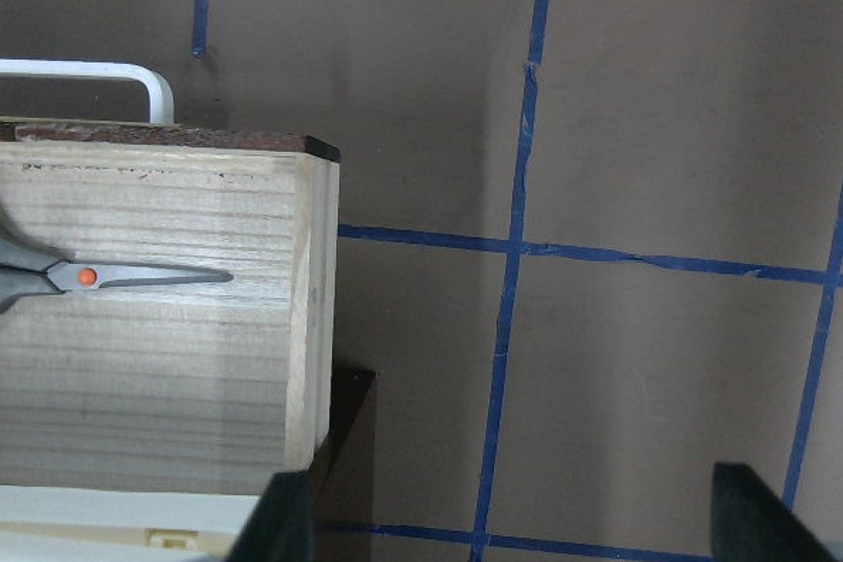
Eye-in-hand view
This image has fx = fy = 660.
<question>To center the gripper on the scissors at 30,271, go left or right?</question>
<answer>Looks like left.</answer>
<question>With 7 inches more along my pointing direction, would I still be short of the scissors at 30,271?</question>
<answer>Yep.</answer>
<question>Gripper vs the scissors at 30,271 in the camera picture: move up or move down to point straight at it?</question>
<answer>Up from the camera's view.</answer>
